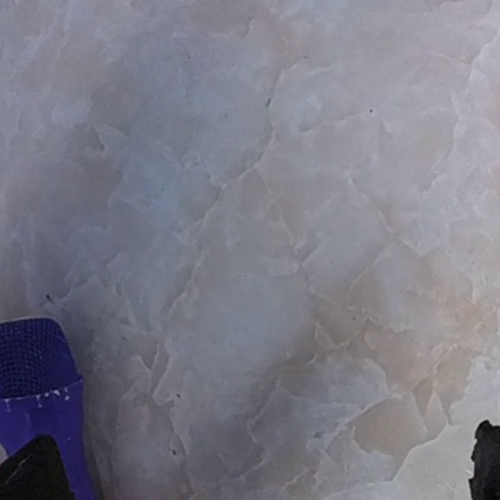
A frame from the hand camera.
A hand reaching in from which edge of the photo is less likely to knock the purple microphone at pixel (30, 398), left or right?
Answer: right
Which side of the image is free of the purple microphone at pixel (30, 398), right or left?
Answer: right
